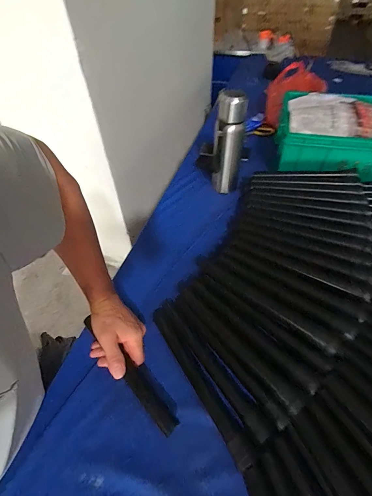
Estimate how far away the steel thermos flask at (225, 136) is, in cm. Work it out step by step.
Edge pixels: (244, 93), (213, 188)
Physical span ≈ 25.3 cm
Span in pixels = √((244 − 213)² + (188 − 93)²) = 100 px
Focal length ≈ 260 px
Depth = focal length × physical span / span in pixels = 260 × 25.3 / 100 = 65.8 cm
